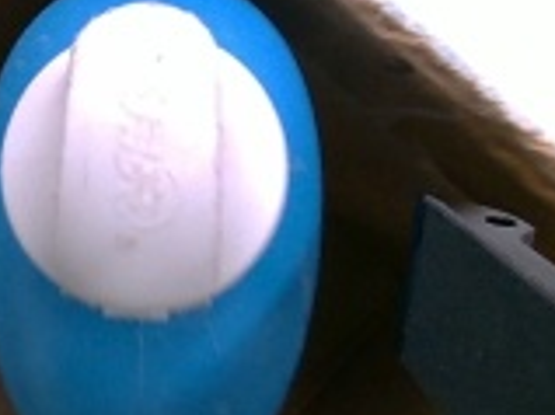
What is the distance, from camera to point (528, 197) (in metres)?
0.120

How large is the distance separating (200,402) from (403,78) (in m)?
0.059

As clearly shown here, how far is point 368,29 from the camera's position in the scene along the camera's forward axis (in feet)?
0.395

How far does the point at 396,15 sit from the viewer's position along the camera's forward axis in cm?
11.8

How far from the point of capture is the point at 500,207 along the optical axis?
0.402 ft

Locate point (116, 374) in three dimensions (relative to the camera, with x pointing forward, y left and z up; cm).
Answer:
(10.9, 2.3, -2.5)

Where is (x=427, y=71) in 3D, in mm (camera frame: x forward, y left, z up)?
(120, -21, 20)

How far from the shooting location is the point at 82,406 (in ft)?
0.364

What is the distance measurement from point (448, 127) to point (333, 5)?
2.7cm

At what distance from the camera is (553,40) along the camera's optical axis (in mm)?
298

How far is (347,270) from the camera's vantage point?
274mm

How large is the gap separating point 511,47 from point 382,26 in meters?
0.191

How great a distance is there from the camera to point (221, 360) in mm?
112

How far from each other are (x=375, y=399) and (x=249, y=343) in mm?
130
